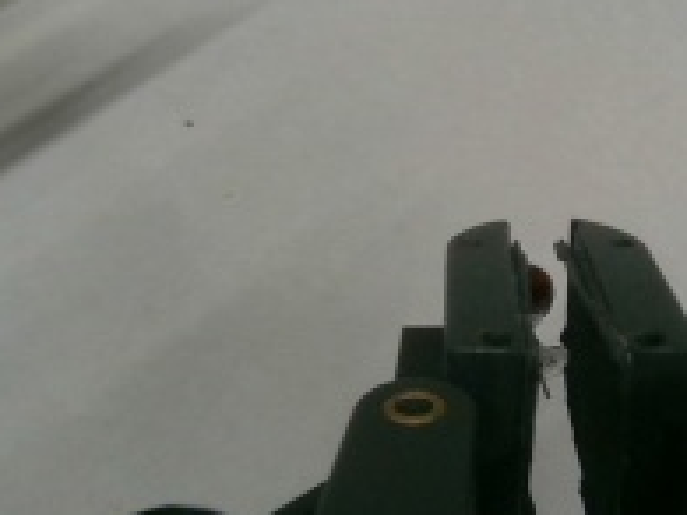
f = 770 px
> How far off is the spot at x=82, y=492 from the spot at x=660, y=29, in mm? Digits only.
161
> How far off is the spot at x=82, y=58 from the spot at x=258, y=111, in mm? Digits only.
40
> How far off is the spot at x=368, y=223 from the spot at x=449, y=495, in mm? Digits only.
100
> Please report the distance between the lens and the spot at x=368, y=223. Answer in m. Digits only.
0.157
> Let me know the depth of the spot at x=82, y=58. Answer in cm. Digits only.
17.5
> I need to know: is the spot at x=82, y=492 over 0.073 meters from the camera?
yes
